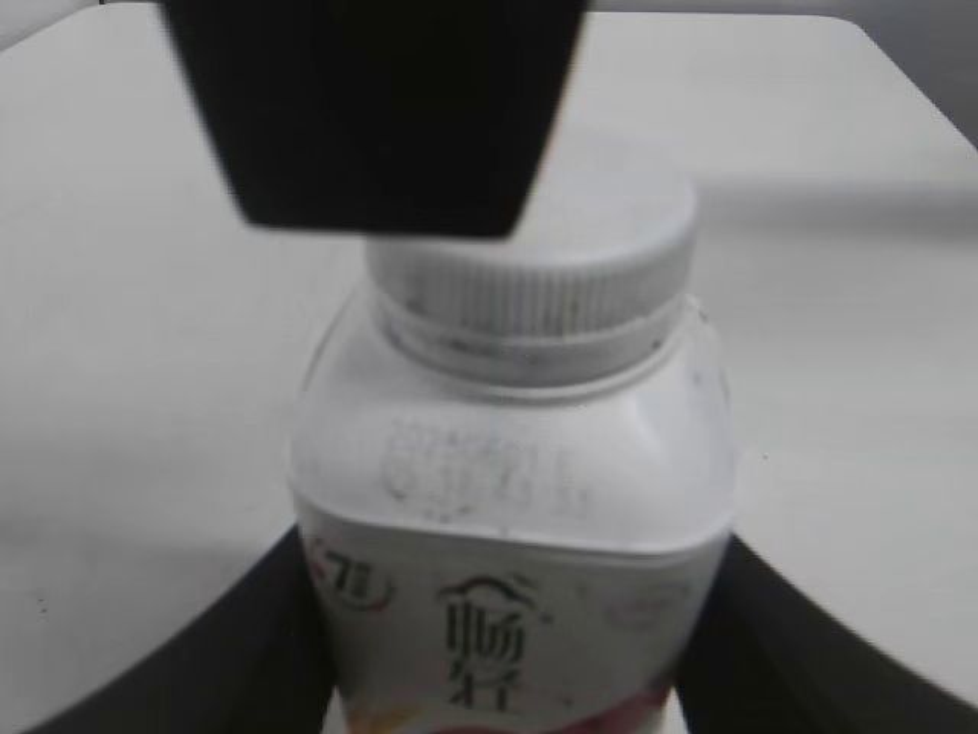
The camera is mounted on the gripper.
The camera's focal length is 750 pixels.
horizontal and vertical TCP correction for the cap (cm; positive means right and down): 0, -5
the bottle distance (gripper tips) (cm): 5
